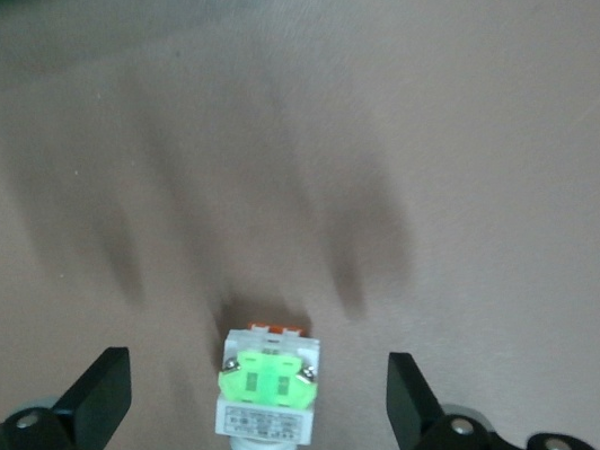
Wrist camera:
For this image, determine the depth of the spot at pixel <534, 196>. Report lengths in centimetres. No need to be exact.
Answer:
Approx. 18cm
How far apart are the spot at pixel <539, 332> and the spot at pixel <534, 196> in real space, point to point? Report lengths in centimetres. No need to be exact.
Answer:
Approx. 6cm
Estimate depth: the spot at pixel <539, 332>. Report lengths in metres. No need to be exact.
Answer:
Approx. 0.19m
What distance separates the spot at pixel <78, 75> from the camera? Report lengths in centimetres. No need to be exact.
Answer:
Approx. 17cm
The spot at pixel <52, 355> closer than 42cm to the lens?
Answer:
Yes
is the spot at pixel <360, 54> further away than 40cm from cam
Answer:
No
